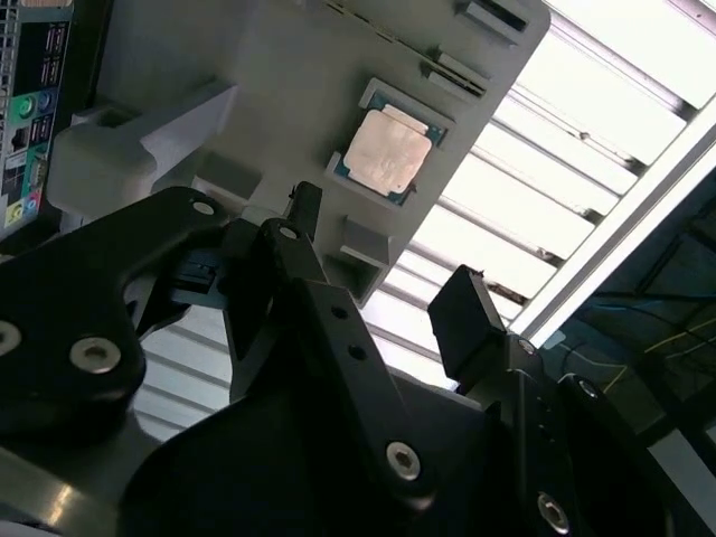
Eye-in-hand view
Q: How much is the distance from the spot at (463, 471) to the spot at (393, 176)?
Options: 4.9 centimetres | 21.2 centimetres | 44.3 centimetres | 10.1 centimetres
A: 21.2 centimetres
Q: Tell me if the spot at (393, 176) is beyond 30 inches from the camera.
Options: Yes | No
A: No
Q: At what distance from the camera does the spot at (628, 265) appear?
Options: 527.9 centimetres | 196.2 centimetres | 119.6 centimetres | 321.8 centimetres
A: 119.6 centimetres
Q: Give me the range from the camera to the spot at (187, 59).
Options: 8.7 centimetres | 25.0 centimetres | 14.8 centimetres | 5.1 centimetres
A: 25.0 centimetres
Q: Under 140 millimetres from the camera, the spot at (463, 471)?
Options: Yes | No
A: Yes
